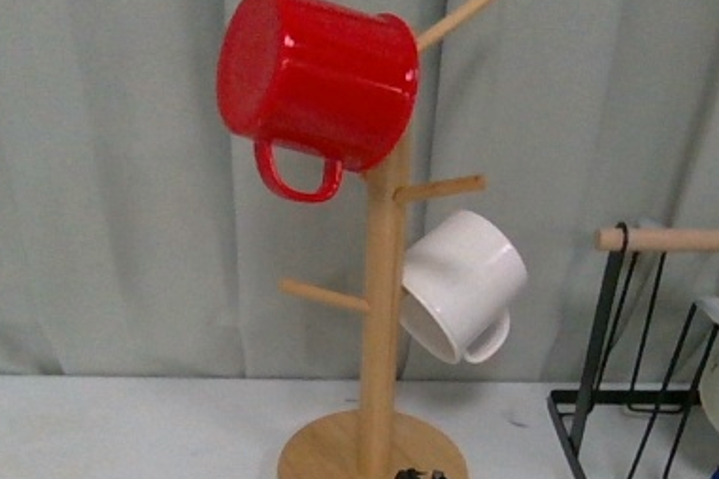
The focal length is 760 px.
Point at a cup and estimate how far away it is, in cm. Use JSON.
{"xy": [314, 72], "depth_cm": 31.6}
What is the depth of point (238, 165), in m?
0.469
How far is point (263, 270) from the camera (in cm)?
51.9
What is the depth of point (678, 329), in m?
0.536
